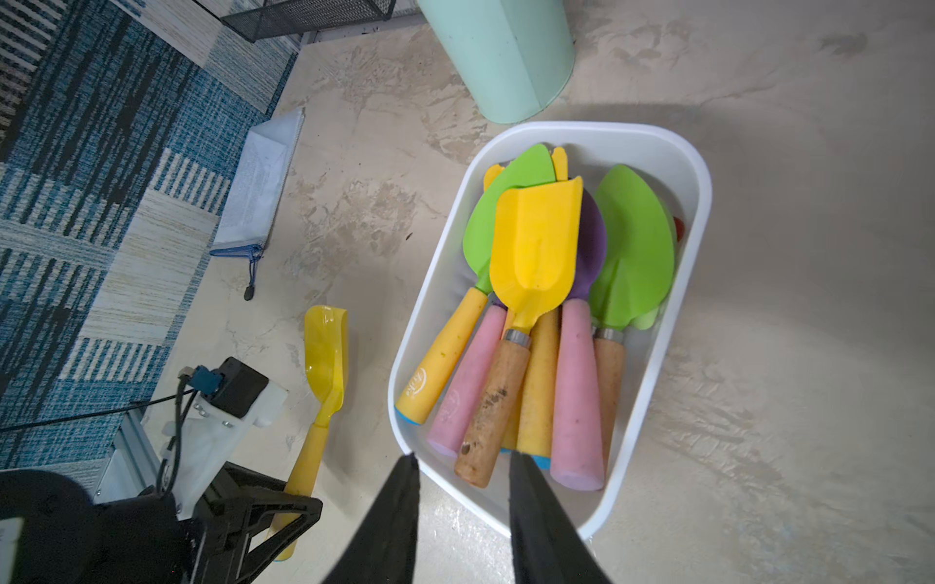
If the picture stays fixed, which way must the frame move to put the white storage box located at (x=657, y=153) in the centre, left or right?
Right.

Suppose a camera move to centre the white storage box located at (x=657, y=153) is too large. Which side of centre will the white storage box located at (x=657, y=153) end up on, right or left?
Left.

